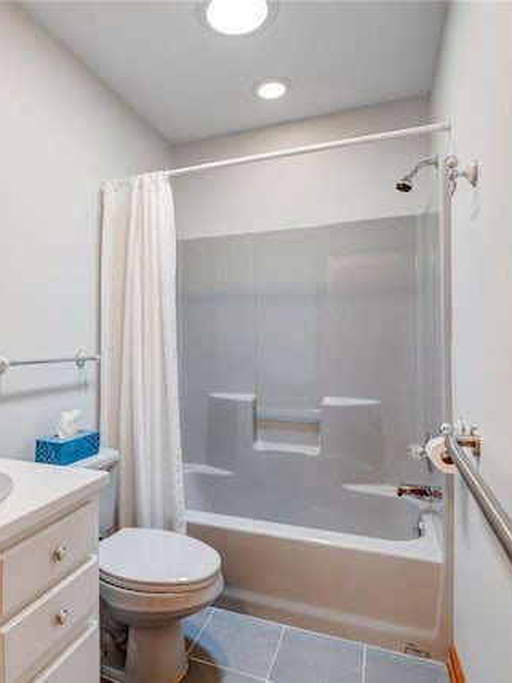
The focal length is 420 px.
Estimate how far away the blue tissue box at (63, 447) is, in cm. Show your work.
Edge pixels: (34, 455), (100, 443)
Real size ~ 24.0 cm
Size in the image = sqrt((100 - 34)**2 + (455 - 443)**2) = 67 px
Distance from the camera = focal length * real size / size in the image = 420 * 24.0 / 67 = 150.4 cm
